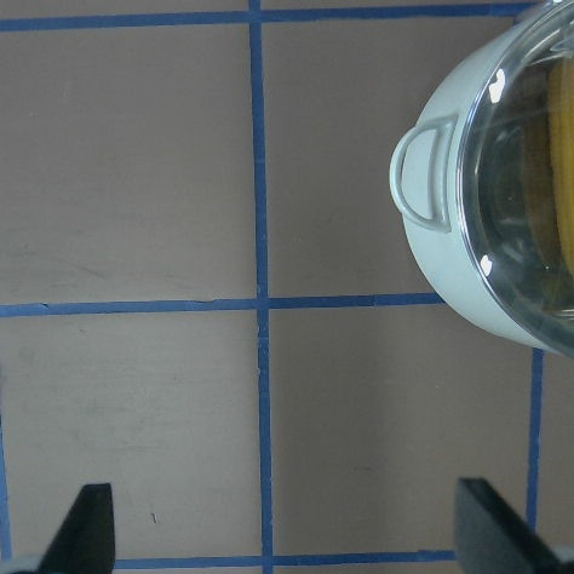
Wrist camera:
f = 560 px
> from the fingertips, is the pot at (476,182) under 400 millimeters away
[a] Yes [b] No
[a] Yes
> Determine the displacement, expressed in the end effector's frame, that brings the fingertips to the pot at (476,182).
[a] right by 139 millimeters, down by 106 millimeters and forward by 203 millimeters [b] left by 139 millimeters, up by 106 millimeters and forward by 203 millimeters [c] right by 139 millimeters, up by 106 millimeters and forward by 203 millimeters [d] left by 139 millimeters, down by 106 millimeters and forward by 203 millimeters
[c] right by 139 millimeters, up by 106 millimeters and forward by 203 millimeters
